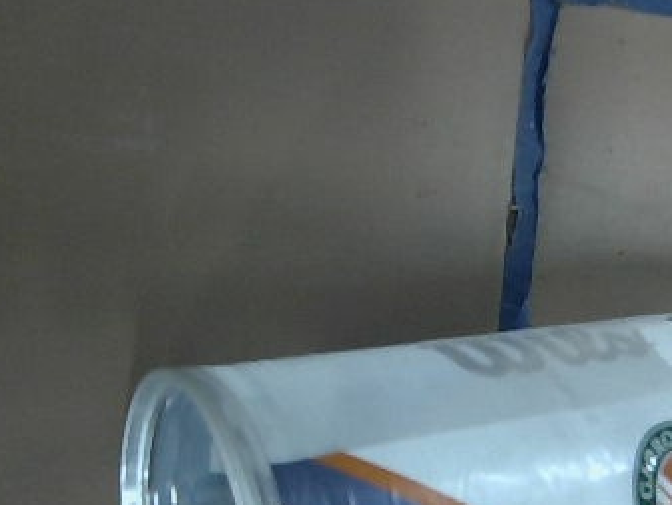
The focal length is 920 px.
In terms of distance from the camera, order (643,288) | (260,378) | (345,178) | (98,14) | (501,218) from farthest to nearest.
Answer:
(643,288)
(501,218)
(345,178)
(98,14)
(260,378)

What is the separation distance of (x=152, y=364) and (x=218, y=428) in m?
0.053

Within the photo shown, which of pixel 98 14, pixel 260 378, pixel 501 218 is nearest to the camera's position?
pixel 260 378

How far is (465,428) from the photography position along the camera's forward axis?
0.164 metres

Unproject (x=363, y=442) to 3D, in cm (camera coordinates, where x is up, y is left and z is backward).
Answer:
(-3.2, -0.5, -15.5)

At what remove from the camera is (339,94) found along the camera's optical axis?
21.0cm

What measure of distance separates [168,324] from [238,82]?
0.053 m

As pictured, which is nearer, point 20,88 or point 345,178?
point 20,88

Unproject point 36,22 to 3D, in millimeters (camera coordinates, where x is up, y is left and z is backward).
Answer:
(42, 55, -178)

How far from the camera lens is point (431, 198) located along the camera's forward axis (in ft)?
0.742

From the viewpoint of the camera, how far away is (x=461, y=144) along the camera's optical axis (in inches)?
8.95

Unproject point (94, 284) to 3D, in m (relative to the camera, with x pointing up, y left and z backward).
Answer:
(-0.007, 0.049, -0.191)

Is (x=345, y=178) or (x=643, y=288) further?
(x=643, y=288)

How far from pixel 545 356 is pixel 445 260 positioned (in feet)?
0.163

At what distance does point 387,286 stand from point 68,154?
3.16 inches

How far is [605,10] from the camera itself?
24.1 centimetres

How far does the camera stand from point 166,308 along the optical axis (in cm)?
19.9

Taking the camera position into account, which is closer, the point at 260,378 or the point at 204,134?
the point at 260,378

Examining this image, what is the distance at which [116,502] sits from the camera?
0.660ft

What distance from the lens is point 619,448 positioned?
0.575 feet

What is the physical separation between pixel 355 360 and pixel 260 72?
0.215 ft

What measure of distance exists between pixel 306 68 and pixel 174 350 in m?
0.067

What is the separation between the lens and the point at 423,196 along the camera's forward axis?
225mm
